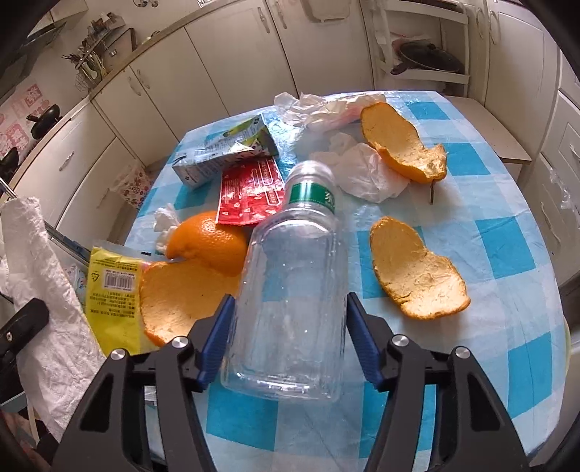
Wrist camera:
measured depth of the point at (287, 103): 27cm
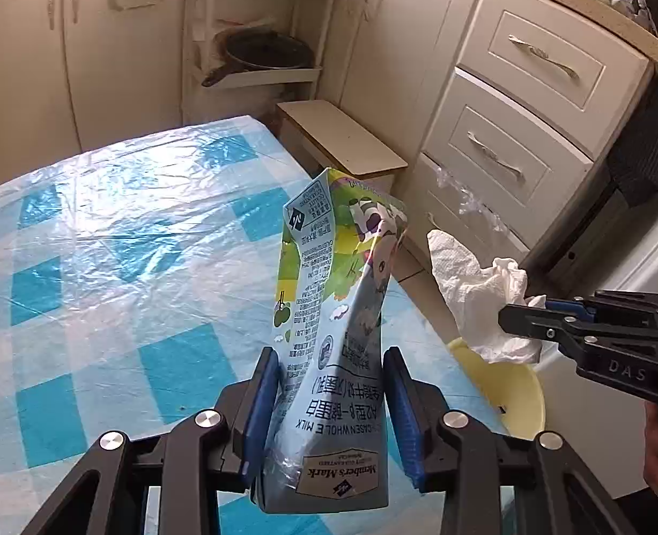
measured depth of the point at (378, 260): 11cm
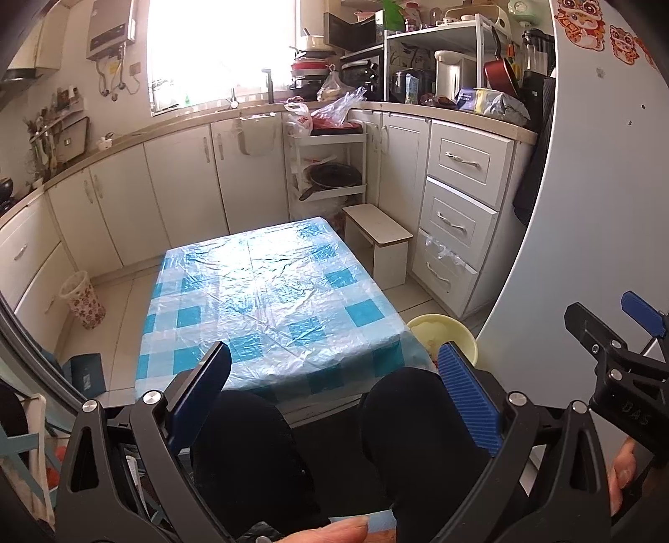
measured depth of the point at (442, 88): 85cm
